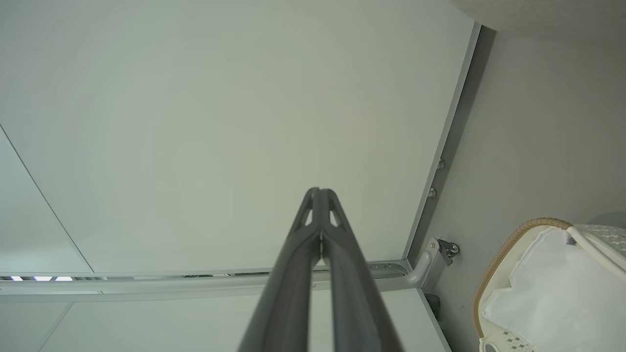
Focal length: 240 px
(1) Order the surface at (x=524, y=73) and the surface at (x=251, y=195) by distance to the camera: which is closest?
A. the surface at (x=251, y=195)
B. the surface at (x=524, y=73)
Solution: B. the surface at (x=524, y=73)
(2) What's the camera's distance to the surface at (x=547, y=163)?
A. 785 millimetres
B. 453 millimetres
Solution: B. 453 millimetres
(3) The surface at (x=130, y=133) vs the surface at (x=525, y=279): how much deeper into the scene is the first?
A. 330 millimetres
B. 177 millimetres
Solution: B. 177 millimetres
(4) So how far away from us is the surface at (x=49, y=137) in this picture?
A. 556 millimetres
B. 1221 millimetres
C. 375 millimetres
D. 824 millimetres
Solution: A. 556 millimetres
